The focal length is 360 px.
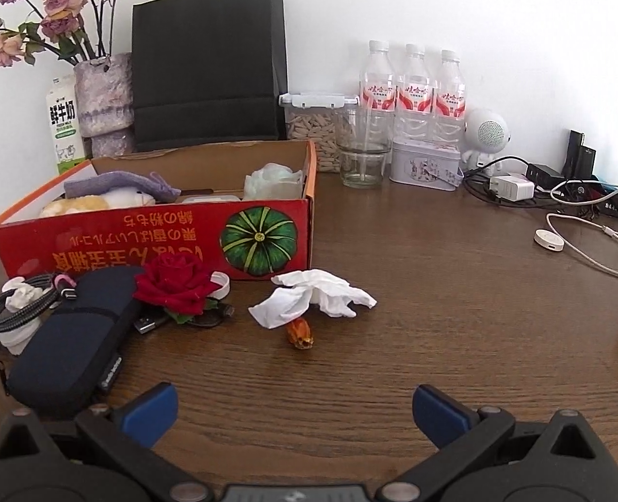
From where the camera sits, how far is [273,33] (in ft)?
1.54

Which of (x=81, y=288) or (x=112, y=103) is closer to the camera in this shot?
(x=81, y=288)

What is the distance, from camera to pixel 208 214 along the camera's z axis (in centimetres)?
25.8

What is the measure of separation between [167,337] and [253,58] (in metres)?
0.43

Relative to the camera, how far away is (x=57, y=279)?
0.759ft

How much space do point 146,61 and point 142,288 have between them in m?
0.47

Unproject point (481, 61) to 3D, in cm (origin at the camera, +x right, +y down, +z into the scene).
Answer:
(31.3, -35.7, 54.0)

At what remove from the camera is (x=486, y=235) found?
385 mm

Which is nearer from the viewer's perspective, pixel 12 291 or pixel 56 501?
pixel 56 501

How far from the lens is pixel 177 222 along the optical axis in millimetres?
262

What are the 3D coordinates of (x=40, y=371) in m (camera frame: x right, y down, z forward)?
(-0.157, 0.065, 0.160)

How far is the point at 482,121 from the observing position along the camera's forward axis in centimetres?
53.6

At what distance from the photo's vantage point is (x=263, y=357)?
0.709ft

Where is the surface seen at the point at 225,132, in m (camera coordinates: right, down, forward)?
(-0.131, -0.193, 0.550)

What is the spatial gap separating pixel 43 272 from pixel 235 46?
0.41 metres

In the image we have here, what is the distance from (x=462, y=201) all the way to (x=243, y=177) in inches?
12.06

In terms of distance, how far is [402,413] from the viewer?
0.18 meters

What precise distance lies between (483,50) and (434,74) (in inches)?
4.78

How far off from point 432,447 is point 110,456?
0.16 meters

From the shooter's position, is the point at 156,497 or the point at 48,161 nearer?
the point at 156,497

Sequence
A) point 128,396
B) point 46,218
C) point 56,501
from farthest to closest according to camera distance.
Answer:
1. point 46,218
2. point 128,396
3. point 56,501

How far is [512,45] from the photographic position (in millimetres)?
513

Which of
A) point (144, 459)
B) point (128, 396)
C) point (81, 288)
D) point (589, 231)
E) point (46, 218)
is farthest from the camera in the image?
point (589, 231)
